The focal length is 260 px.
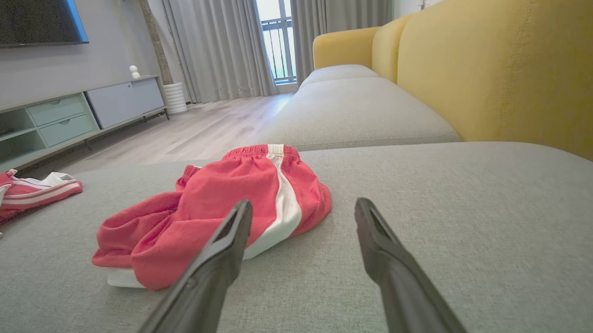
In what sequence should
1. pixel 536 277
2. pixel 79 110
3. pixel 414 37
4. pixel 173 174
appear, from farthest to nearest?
pixel 79 110 → pixel 414 37 → pixel 173 174 → pixel 536 277

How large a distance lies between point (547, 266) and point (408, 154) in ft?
0.812

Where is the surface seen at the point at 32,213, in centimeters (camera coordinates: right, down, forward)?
(-42.1, 7.5, 38.8)

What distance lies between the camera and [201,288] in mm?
66

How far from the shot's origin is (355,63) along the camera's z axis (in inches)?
104.44

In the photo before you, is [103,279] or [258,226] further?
[103,279]

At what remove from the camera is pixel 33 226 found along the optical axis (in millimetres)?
349

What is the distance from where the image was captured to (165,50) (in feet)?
11.080

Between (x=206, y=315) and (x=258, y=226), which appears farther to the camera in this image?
(x=258, y=226)

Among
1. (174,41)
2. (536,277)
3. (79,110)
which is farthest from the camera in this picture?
(174,41)

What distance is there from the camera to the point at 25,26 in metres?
1.895

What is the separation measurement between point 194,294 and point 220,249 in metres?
0.018

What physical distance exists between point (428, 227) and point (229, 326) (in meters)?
0.201

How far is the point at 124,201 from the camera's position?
1.228 ft

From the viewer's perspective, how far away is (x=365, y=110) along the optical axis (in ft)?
2.520

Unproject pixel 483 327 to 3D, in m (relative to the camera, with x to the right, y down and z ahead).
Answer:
(0.126, 0.108, 0.157)

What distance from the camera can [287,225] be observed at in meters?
0.226

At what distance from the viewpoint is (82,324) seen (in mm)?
198

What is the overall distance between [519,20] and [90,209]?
2.679ft

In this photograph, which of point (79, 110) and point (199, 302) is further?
point (79, 110)

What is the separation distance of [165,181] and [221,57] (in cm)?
375.0

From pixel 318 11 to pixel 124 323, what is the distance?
149.57 inches

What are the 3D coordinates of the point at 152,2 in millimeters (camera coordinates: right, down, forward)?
(-1820, -2071, 3327)
